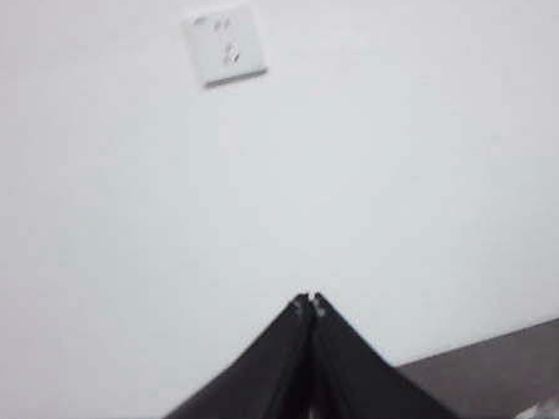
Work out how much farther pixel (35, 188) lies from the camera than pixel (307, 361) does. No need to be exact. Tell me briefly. Roughly 65 centimeters.
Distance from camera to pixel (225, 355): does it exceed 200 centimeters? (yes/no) no
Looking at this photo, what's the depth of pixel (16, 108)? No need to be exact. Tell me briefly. Around 74 centimeters.
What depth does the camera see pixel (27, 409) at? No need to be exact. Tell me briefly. It's about 83 centimeters away.
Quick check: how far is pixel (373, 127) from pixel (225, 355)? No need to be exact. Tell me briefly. Close to 40 centimeters.
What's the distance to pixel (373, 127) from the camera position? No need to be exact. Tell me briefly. Around 80 centimeters.
